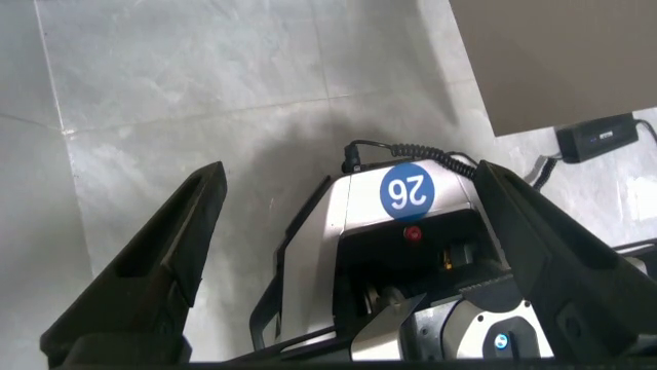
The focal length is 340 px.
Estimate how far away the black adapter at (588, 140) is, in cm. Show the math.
True size ≈ 21.8 cm
Opposite edges: (559, 146), (636, 131)
Size in pixels = sqrt((636 - 559)^2 + (146 - 131)^2) = 78 px
Depth = focal length * true size / size in pixels = 340 * 21.8 / 78 = 95.0 cm
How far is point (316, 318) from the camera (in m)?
0.54
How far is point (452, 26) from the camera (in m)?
0.85
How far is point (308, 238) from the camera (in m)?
0.55
